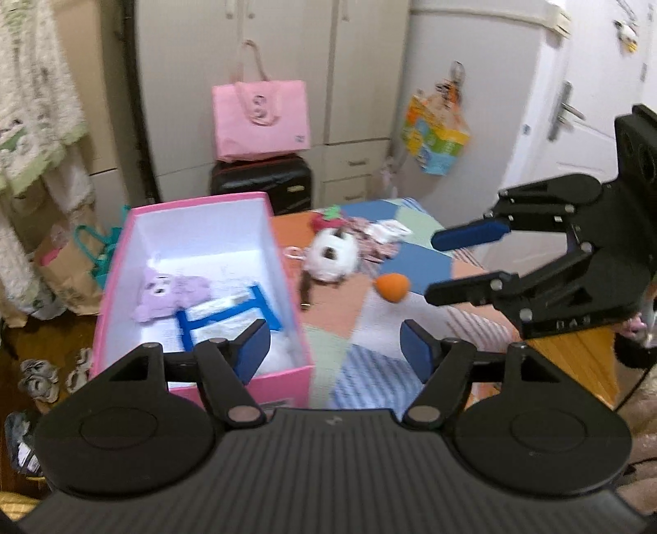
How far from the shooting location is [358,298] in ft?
1.44

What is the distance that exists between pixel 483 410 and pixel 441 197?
3.945ft

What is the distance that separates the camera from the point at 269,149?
0.96m

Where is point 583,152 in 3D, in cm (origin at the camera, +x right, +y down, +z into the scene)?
(100.6, -40.5, 86.4)

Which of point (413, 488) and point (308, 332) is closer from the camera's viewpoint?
point (413, 488)

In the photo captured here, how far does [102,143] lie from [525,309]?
4.221 ft

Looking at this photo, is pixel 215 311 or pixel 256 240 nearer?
pixel 215 311

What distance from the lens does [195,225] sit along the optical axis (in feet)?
1.39

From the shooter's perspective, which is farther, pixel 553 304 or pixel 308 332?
pixel 308 332

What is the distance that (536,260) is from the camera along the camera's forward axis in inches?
49.49

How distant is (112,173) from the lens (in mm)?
953

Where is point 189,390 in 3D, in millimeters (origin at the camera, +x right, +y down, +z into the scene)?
(-111, 106, 203)

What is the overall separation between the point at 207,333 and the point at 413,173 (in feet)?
3.86

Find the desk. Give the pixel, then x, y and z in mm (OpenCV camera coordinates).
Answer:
(357, 329), at (35, 100, 398)

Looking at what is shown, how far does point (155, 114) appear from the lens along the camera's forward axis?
82.3cm

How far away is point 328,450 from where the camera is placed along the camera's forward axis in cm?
4.9

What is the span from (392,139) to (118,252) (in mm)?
1312

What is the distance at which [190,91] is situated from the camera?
0.84m
